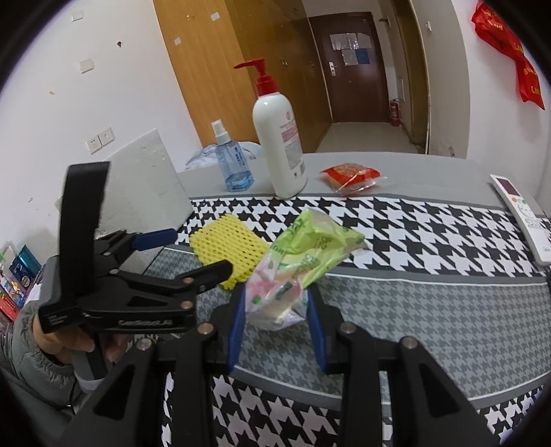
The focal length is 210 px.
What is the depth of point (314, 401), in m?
0.11
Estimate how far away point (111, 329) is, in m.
0.09
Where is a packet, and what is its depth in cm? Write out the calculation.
Location: (314, 244)
Edges: (252, 323), (338, 224)
Span in the image = √((338 − 252)² + (323 − 224)²) = 131 px
True span ≈ 7.6 cm
Distance = focal length × true span ÷ span in the image = 210 × 7.6 ÷ 131 = 12.2 cm
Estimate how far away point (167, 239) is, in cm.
22.2
